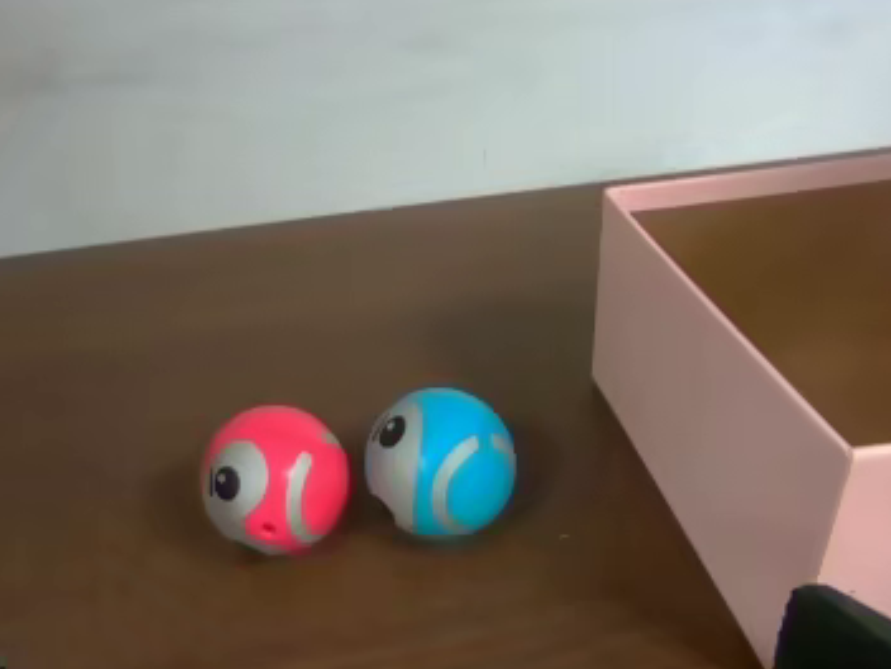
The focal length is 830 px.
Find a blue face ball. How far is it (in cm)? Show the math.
Position in the image: (439, 452)
Edges: (365, 462), (515, 462)
Span in the image = 515 - 365 = 150 px
Real span ≈ 5.7 cm
Depth = focal length · real span / span in the image = 830 · 5.7 / 150 = 31.5 cm
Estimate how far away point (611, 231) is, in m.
0.361
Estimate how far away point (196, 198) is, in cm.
60.7
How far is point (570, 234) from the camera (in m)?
0.566
